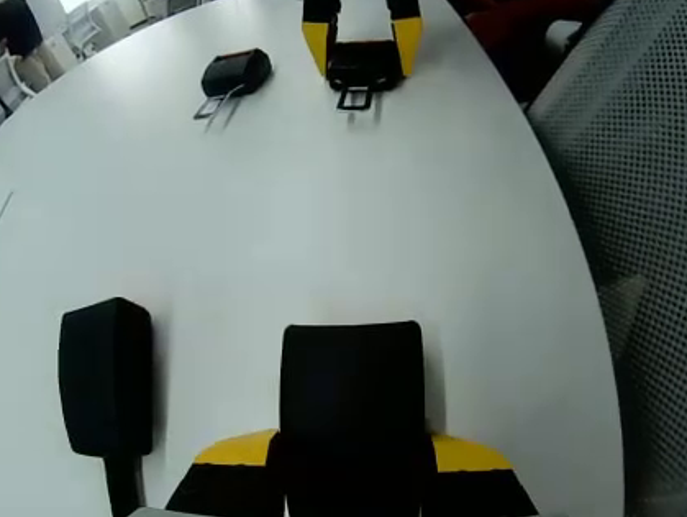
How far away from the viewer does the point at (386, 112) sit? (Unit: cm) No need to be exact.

The camera is 21 cm from the point at (386, 112).

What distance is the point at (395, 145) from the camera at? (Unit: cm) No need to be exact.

Roughly 20 cm.

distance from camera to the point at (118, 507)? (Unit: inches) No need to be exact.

Depth: 4 in.

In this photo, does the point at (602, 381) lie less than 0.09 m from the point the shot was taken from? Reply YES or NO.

NO

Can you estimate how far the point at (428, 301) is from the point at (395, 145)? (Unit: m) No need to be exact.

The distance is about 0.10 m.

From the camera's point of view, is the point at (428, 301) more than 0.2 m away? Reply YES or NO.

NO

